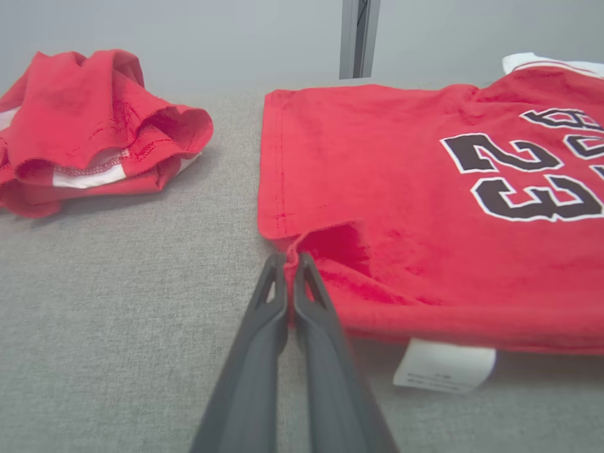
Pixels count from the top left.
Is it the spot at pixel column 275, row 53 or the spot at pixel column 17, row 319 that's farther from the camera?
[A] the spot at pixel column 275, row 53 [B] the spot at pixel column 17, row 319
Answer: [A] the spot at pixel column 275, row 53
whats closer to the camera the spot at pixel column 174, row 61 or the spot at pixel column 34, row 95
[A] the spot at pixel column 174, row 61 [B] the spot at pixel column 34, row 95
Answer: [B] the spot at pixel column 34, row 95
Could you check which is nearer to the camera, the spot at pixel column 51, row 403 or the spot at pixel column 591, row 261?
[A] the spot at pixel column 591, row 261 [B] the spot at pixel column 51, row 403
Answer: [B] the spot at pixel column 51, row 403
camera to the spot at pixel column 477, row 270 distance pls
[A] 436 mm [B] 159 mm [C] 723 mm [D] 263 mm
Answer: [B] 159 mm
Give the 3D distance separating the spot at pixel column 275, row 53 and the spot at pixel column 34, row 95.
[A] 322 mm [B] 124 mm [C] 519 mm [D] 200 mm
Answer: [C] 519 mm
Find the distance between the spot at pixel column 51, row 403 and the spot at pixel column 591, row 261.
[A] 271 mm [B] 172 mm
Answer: [A] 271 mm
